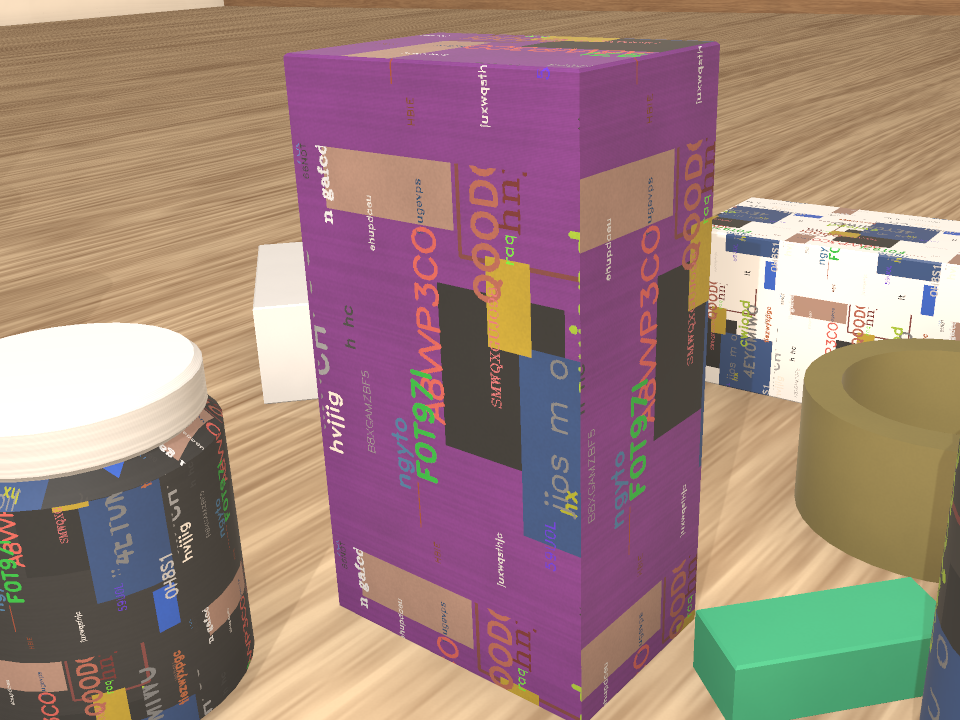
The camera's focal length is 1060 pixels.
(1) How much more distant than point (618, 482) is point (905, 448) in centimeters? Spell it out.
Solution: Six centimetres.
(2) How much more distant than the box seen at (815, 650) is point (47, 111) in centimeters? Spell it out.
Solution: One hundred eighteen centimetres.
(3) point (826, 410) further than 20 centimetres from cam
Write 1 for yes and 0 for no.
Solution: 1
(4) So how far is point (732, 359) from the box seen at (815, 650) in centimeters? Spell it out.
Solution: Twenty-three centimetres.
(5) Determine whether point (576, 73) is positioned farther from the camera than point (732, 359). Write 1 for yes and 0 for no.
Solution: 0
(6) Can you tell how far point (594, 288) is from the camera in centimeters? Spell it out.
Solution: Twenty-five centimetres.
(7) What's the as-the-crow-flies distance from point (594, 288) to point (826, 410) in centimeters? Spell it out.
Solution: Fifteen centimetres.
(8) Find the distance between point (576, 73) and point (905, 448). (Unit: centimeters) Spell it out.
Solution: Eighteen centimetres.
